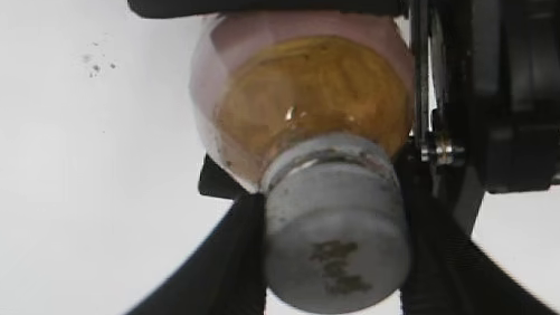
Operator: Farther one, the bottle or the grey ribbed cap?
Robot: The bottle.
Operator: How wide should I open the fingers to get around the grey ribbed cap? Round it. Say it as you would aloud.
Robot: Three centimetres.
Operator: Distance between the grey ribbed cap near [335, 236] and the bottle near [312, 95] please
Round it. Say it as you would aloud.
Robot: Four centimetres.
